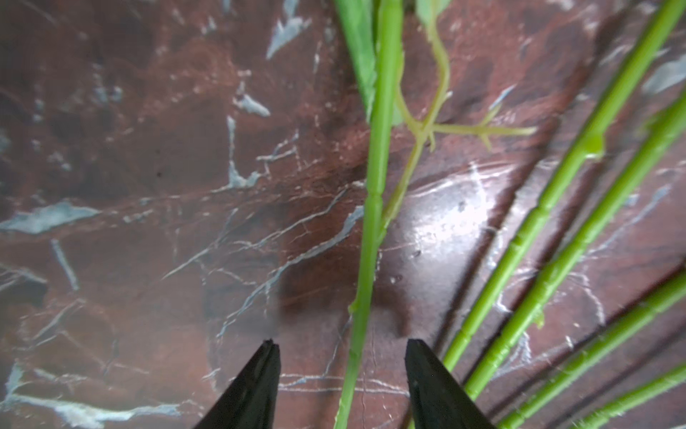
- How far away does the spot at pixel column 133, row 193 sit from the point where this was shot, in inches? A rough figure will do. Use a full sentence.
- From the viewpoint of this photo, the spot at pixel column 133, row 193 is 3 inches away.
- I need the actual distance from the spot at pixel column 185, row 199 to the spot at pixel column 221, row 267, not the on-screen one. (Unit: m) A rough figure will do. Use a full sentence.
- The segment joining the spot at pixel column 185, row 199 and the spot at pixel column 221, row 267 has a length of 0.03 meters.
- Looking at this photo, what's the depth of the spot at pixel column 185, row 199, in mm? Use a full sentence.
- The depth of the spot at pixel column 185, row 199 is 82 millimeters.
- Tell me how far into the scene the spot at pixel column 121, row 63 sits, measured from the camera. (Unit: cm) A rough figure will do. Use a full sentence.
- From the viewpoint of this photo, the spot at pixel column 121, row 63 is 7 centimeters away.
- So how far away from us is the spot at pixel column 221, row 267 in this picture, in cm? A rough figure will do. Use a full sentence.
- Looking through the camera, the spot at pixel column 221, row 267 is about 9 centimeters away.
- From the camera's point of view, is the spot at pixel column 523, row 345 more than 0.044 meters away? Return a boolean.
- True
